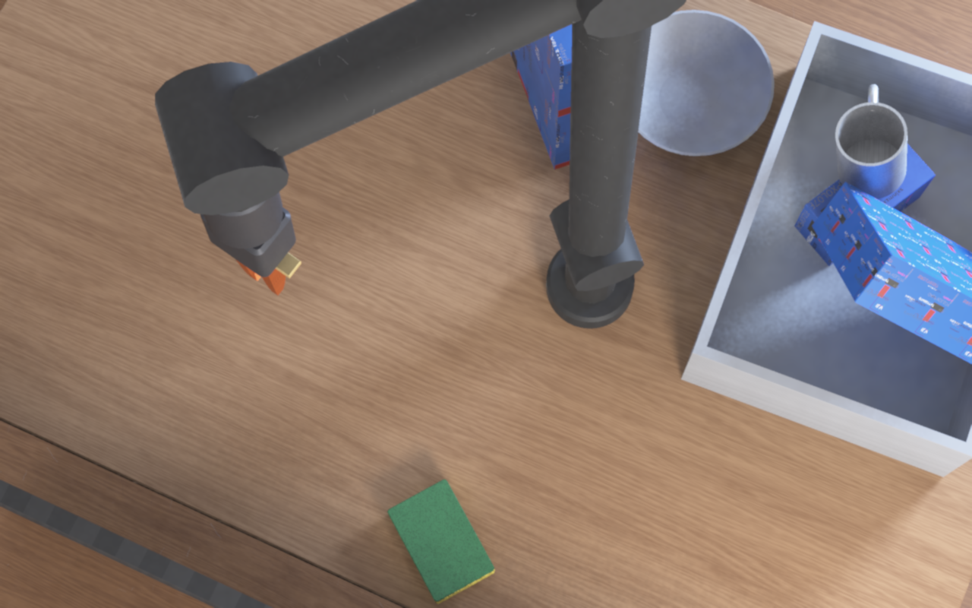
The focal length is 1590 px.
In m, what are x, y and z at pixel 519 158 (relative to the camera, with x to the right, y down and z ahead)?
(0.038, -0.167, 1.831)

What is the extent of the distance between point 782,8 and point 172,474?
1559 millimetres

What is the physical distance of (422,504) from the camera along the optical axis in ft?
5.56

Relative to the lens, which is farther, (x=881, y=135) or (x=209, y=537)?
(x=209, y=537)

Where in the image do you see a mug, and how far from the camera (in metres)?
(872, 144), 1.736 metres

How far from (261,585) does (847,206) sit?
1.29 meters

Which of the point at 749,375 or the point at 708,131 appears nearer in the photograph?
the point at 749,375

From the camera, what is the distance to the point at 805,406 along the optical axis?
5.479ft

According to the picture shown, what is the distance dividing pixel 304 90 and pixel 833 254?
758 millimetres

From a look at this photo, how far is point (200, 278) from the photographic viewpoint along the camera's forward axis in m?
1.80

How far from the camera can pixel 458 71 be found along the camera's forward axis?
1057 millimetres

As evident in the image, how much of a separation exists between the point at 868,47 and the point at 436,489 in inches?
26.35

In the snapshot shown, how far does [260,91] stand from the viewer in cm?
107.1

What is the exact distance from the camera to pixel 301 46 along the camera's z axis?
73.83 inches

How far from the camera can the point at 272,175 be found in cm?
109.0

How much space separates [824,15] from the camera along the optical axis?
2.82 metres

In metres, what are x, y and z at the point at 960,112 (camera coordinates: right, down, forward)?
(0.531, -0.215, 1.781)

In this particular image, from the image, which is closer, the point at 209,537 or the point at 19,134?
the point at 19,134
